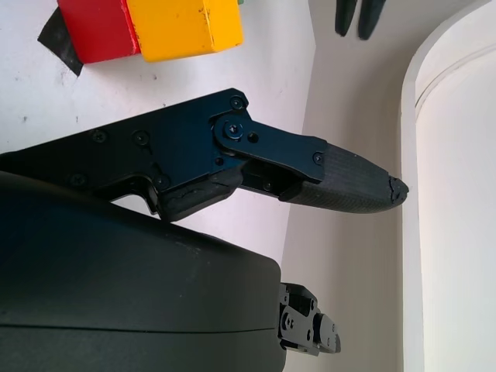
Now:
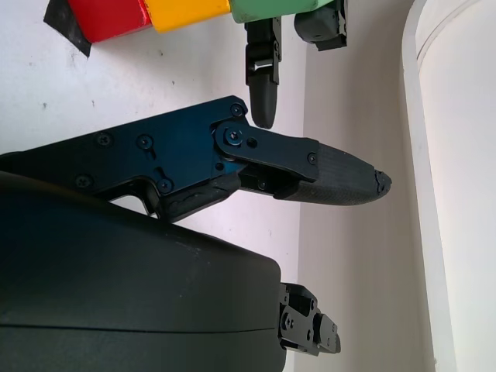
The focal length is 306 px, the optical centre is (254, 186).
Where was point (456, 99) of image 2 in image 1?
[450, 147]
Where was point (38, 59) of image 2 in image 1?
[25, 74]
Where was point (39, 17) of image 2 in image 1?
[33, 36]
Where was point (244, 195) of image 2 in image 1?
[226, 220]
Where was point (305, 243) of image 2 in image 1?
[288, 273]
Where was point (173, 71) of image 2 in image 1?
[166, 95]
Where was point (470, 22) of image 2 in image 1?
[469, 76]
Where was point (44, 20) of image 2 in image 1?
[38, 39]
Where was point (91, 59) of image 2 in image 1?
[81, 78]
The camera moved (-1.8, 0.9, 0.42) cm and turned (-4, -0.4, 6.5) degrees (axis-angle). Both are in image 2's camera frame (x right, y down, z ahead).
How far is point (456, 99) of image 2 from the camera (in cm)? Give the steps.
Same point in image 1: (450, 147)
Lens distortion: small
Corrected for the turn = (450, 147) rotated by (4, 0.4, -6.5) degrees = (449, 102)
Disparity in x = 449 - 456 = -7 px, too small to triangulate
Depth ~ 83.9 cm
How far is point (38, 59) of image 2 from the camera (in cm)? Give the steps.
Same point in image 1: (25, 74)
Lens distortion: small
Corrected for the turn = (25, 74) rotated by (4, 0.4, -6.5) degrees = (10, 77)
Disparity in x = 10 - 38 = -28 px
Pixels from centre = 10 - 254 = -244 px
Depth = (focal length * move right - pixels from centre * move ahead) / disparity = (306 * (-1.8) - (-244) * 0.42) / (-28) = (-550.8 - (-102.48)) / (-28) = -448.32 / (-28) = 16.0 cm
